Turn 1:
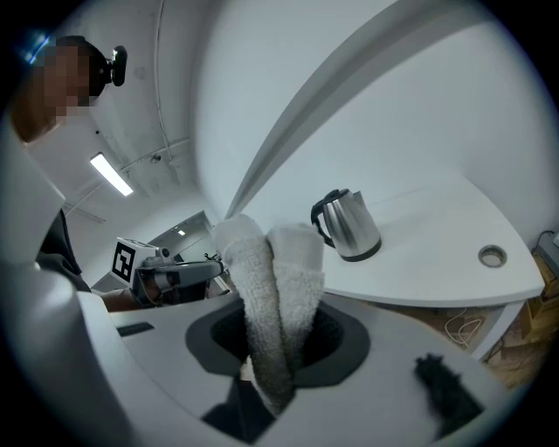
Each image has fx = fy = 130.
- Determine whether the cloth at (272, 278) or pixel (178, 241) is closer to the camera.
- the cloth at (272, 278)
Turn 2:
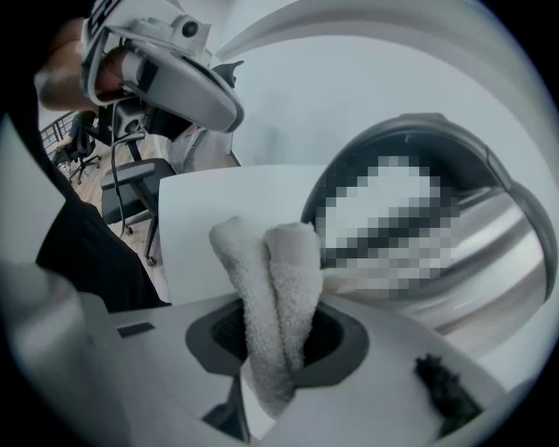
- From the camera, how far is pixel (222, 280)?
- 0.146 metres
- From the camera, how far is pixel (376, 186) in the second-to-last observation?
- 0.607 metres
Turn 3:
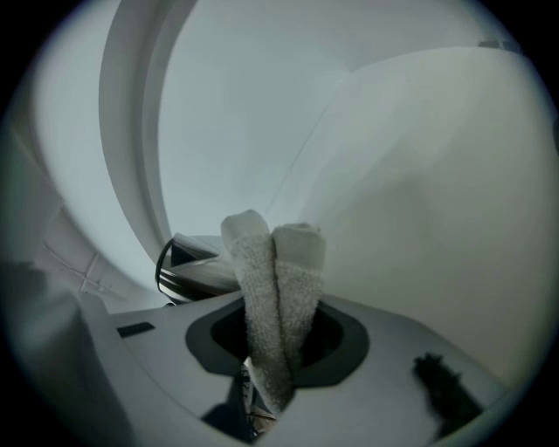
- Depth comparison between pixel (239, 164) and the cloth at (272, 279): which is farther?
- pixel (239, 164)
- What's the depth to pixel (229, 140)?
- 0.390 metres
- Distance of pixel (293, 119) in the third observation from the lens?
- 0.350 metres
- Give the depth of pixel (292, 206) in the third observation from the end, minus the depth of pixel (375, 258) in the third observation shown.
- 1.092 metres
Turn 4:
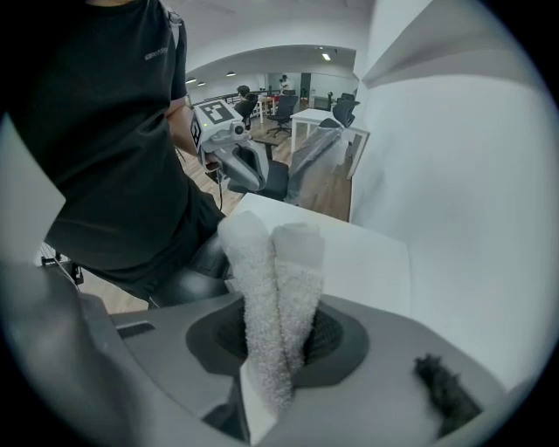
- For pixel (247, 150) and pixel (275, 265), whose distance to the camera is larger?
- pixel (247, 150)
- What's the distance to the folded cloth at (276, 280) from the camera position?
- 0.076 metres
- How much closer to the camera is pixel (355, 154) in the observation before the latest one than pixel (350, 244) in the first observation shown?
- 0.199 metres
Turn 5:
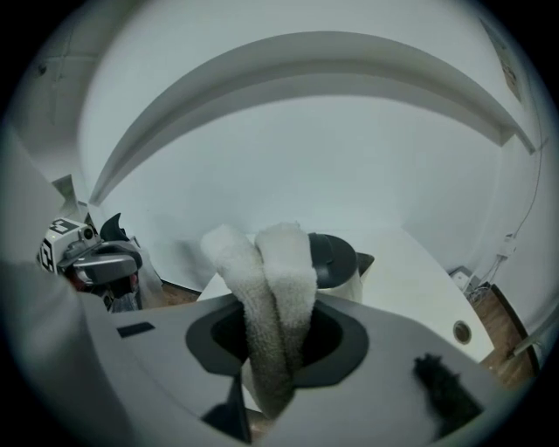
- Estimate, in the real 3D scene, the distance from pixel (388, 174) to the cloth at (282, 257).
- 0.585 metres
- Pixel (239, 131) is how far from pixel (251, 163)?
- 0.142 metres
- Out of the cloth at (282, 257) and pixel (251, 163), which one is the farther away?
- pixel (251, 163)
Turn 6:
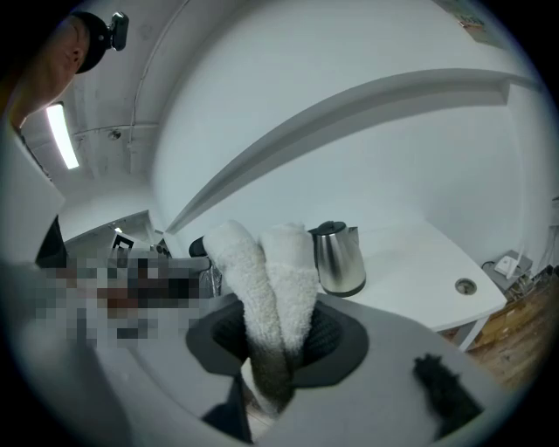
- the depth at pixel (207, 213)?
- 1.465 metres
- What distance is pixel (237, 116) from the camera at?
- 0.681 metres
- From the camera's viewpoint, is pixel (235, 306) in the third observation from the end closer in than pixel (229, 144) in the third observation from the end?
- yep
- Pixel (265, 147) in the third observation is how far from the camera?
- 0.416 metres
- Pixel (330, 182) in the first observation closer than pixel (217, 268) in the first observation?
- nope
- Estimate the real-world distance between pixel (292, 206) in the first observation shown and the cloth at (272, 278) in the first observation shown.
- 1.153 metres
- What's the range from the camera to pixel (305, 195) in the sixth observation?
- 0.803 metres
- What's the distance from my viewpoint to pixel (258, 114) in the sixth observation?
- 0.610 metres
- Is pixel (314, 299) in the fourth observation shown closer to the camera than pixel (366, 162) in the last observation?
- yep
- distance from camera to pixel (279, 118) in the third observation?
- 0.347 metres
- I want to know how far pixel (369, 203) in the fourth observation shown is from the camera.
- 0.845 metres
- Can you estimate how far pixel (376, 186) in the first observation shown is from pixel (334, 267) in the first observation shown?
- 0.519 metres
